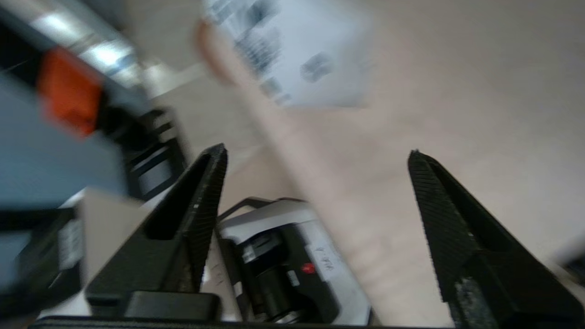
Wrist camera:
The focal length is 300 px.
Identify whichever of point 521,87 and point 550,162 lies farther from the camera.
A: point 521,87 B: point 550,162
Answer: A
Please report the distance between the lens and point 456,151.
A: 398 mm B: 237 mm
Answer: B
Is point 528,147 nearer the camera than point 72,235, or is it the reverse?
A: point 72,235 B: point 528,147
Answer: B
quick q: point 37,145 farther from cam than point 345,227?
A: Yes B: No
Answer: A
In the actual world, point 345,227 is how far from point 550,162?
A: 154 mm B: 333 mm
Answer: A
